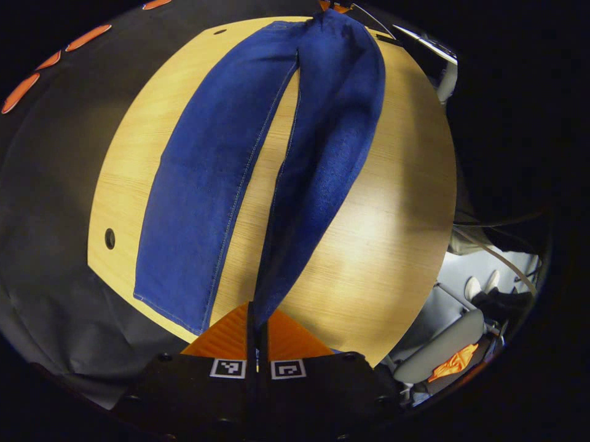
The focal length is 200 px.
[request] If I'm looking through this camera, how far away is point (150, 164) (inches)?
[reply] 8.8 inches
[request] camera to point (219, 135) distance pls
(Unit: inches)
[reply] 7.8 inches
[request] I'm wondering how far point (219, 135) is from point (104, 301). (Unit: inches)
[reply] 23.8 inches
[request] So how far away from us is point (272, 328) in this picture (inches)?
[reply] 3.9 inches
[request] Out of point (237, 125) and point (104, 301), which one is the farther away?
[reply] point (104, 301)
